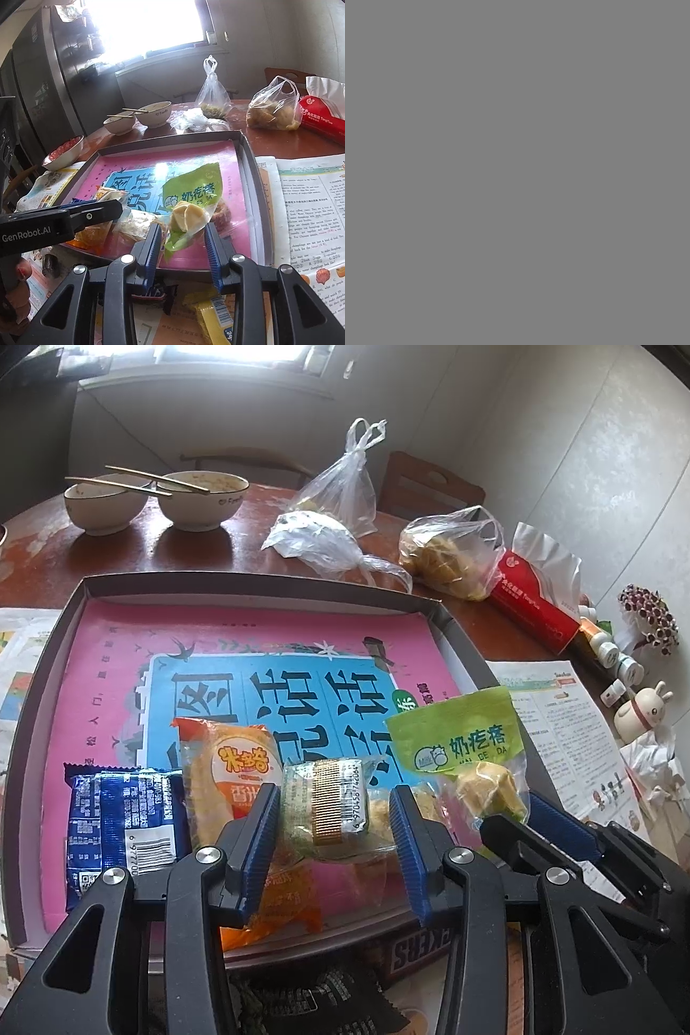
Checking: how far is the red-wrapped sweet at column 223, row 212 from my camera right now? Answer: It's roughly 0.139 meters from the lens.
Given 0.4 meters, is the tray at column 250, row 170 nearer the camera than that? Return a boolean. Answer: true
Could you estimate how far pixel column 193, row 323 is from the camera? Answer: Its depth is about 0.093 meters.
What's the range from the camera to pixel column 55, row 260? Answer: Around 0.163 meters.
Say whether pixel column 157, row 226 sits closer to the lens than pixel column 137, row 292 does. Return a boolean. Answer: false
